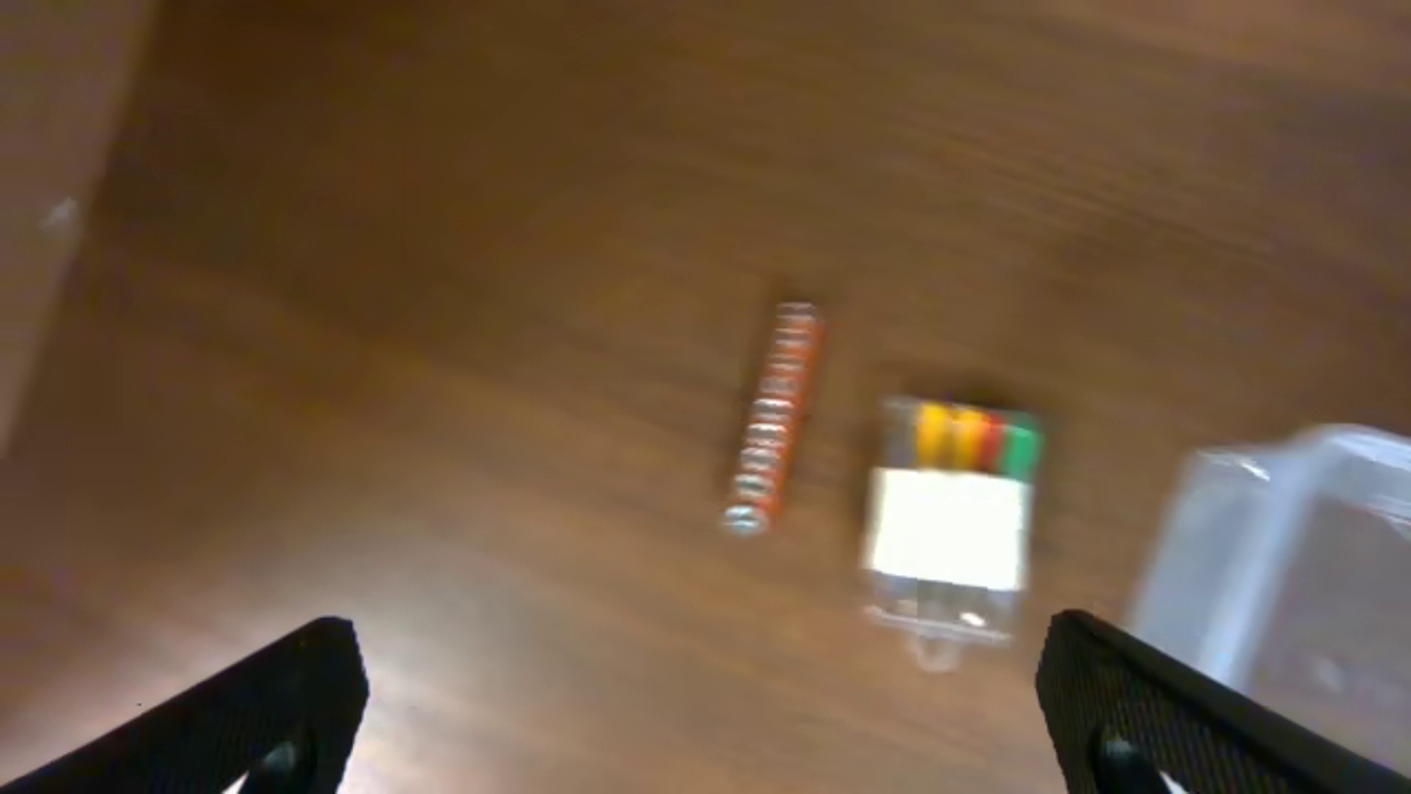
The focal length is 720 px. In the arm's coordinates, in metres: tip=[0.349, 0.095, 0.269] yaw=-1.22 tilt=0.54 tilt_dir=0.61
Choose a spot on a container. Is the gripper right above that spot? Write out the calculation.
Container: at (1315, 616)
Spot straight below the gripper: (789, 496)
Error right in the picture: about 0.249 m
Error up in the picture: about -0.053 m
Picture right, in the arm's axes = (cos(yaw), sin(yaw)) = (cos(-1.22), sin(-1.22)) = (0.344, -0.939)
Picture up, in the arm's axes = (-sin(yaw), cos(yaw)) = (0.939, 0.344)
Move = error right * picture right + error up * picture up = 0.249 * (0.344, -0.939) + (-0.053) * (0.939, 0.344) = (0.036, -0.252) m
Goal = tip + move = (0.349, 0.095) + (0.036, -0.252) = (0.385, -0.157) m
Length of the move = sqrt(0.036^2 + (-0.252)^2) = 0.255 m
Lined up (within 0.02 m)? 0.255 >= 0.02, so no
